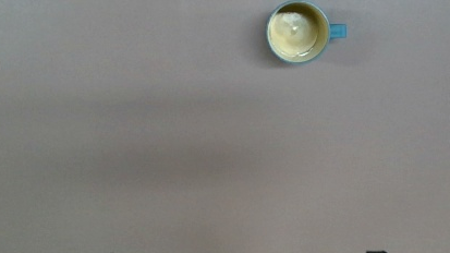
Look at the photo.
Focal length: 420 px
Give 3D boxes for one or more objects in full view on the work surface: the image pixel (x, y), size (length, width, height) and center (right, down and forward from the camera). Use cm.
blue mug: [298, 31], [10.4, 9.1, 3.7], [11.1, -14.0, 59.8] cm

